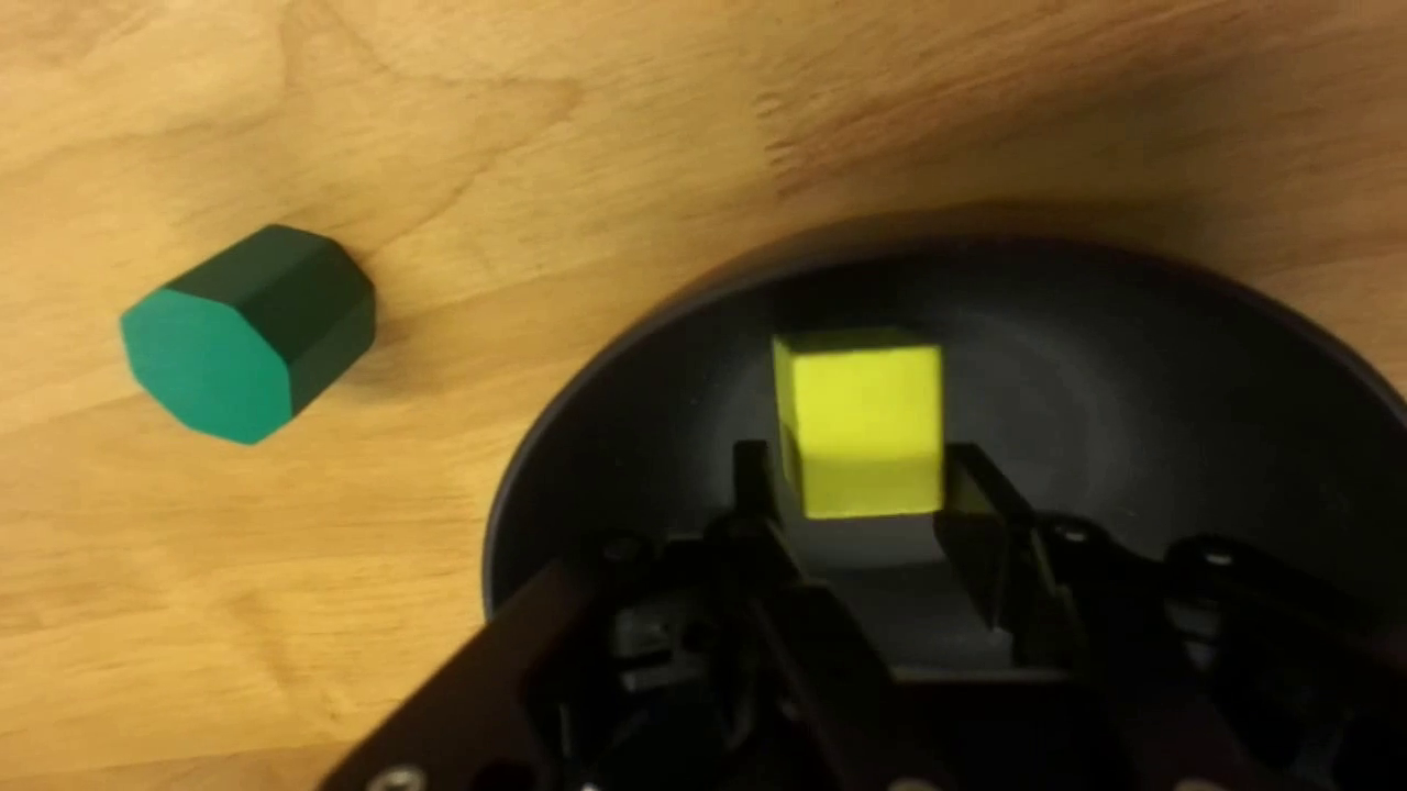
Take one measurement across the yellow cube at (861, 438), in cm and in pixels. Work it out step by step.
Real size ≈ 3.8 cm
Edges: (856, 330), (865, 517)
Size in pixels = √((865 − 856)² + (517 − 330)²) = 187 px
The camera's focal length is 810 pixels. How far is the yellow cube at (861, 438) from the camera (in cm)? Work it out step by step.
Depth = focal length × real size / size in pixels = 810 × 3.8 / 187 = 16.5 cm
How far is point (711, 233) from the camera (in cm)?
18.4
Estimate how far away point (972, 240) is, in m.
0.110
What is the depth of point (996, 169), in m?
0.167
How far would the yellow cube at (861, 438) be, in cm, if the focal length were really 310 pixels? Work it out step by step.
Depth = focal length × real size / size in pixels = 310 × 3.8 / 187 = 6.3 cm
